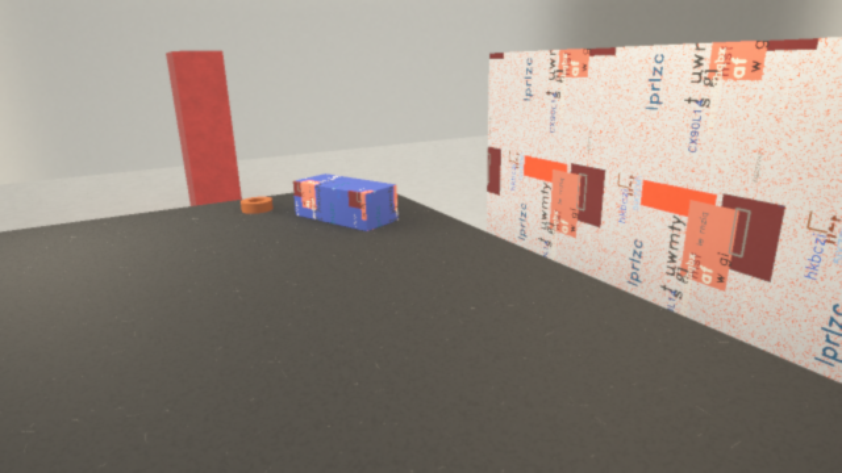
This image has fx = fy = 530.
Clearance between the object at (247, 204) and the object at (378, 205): 6.8 cm
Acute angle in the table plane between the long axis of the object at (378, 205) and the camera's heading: 52°
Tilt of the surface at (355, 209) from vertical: 0°
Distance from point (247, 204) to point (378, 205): 27.6 cm
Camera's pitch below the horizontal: 18°
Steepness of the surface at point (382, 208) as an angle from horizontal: 90°
